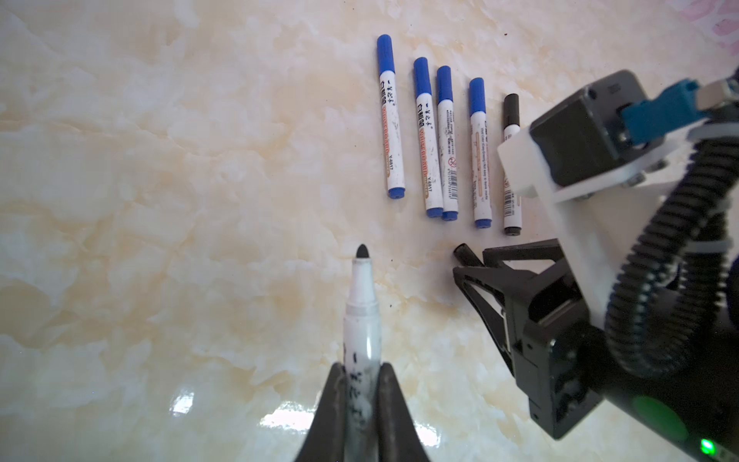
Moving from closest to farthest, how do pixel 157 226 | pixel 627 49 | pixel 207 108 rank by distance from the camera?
pixel 157 226, pixel 207 108, pixel 627 49

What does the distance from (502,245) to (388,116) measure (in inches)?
5.96

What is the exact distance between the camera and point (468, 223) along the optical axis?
9.19 inches

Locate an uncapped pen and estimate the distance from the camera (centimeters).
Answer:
(362, 320), 8.3 centimeters

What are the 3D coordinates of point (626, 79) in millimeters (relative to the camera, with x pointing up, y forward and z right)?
(53, 96, 99)

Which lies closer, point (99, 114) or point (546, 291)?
point (546, 291)

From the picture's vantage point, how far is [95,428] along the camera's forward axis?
5.52 inches

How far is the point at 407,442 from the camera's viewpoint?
61mm

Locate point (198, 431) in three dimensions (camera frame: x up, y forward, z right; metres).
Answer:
(-0.111, 0.153, -0.096)

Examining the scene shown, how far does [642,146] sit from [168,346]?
245mm

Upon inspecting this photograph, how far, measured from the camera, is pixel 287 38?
213mm

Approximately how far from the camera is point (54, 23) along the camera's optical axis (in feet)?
0.548

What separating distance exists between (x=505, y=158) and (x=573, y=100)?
0.034 metres

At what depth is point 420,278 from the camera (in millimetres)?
211

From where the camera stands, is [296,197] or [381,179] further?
[381,179]

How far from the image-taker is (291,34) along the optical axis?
0.215 meters

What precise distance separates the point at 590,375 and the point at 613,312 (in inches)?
2.22

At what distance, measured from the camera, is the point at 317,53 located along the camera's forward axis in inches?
8.60
